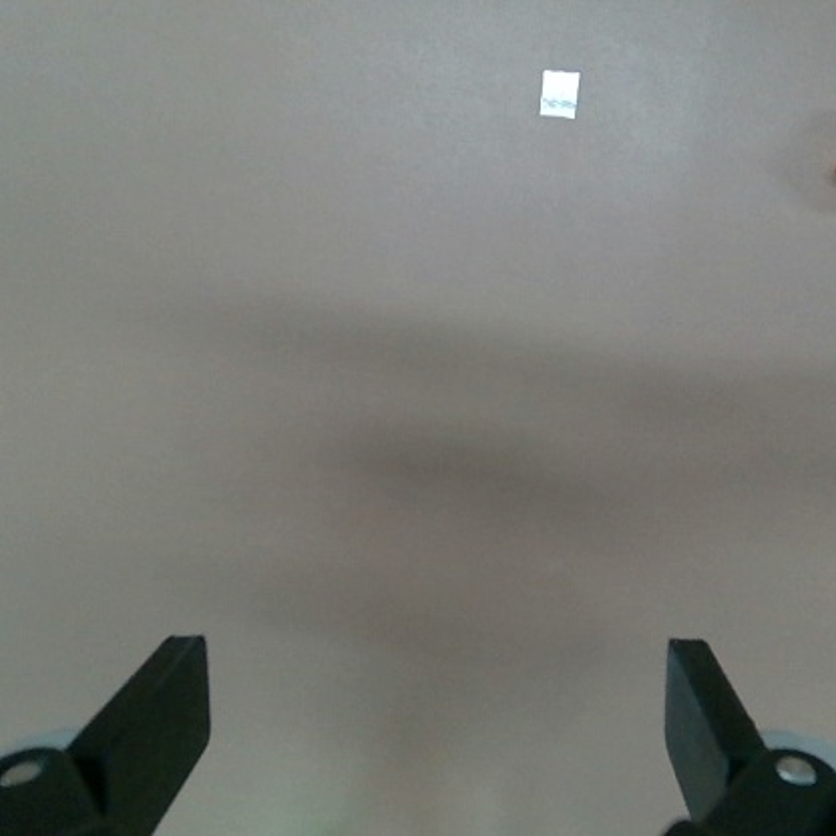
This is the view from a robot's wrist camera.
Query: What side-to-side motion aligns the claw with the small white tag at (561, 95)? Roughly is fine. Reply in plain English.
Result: About 6 centimeters to the right, I think.
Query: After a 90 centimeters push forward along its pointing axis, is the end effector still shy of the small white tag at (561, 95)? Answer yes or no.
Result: no
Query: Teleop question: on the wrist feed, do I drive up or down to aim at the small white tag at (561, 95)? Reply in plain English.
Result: It's up.
